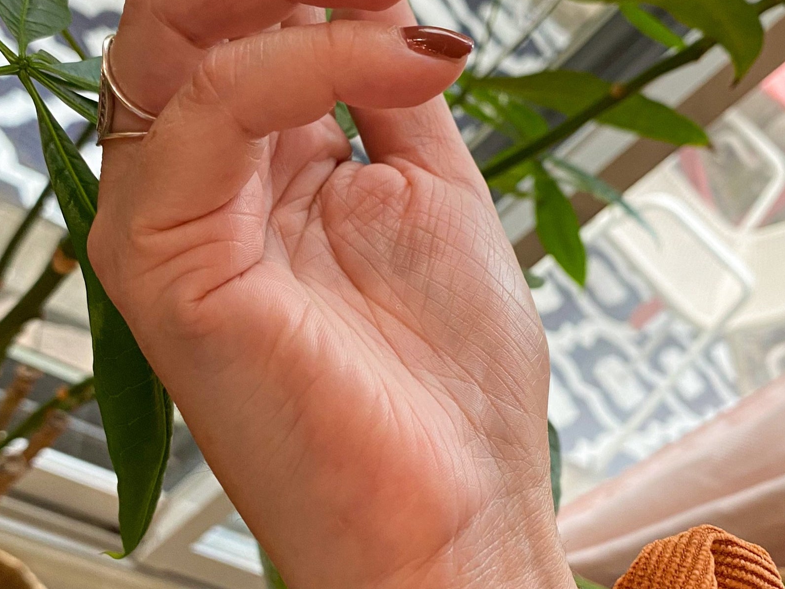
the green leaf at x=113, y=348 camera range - 10.3 inches.
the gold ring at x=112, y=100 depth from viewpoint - 9.3 inches.
